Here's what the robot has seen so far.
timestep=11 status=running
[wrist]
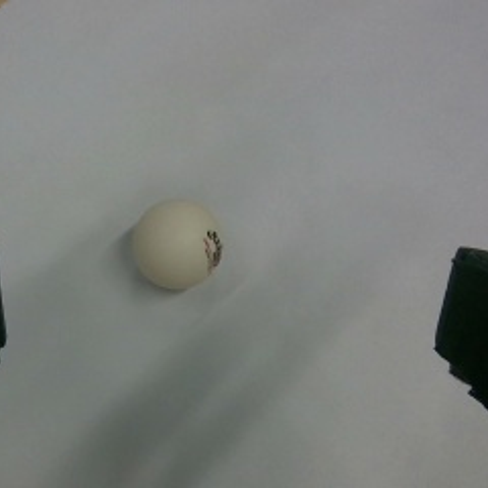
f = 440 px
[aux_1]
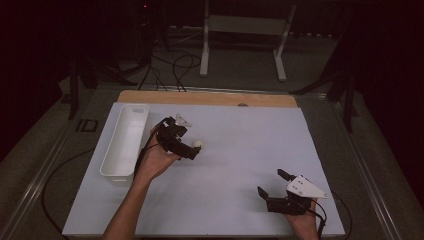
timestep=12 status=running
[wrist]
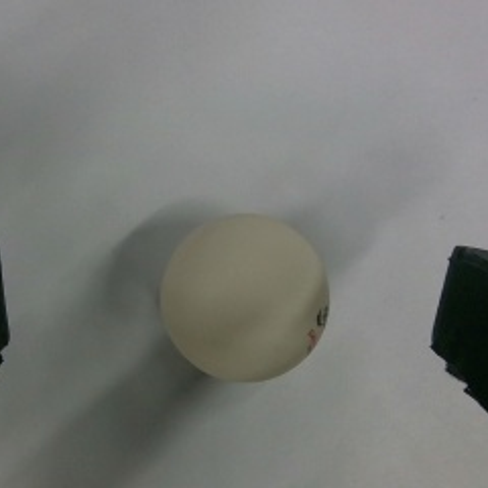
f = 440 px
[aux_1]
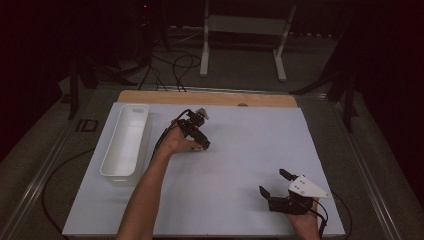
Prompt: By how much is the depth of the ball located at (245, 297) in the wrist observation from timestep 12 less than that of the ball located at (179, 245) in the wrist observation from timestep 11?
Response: 9.2 centimetres

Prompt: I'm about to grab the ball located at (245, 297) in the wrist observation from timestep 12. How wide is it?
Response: 3.6 centimetres

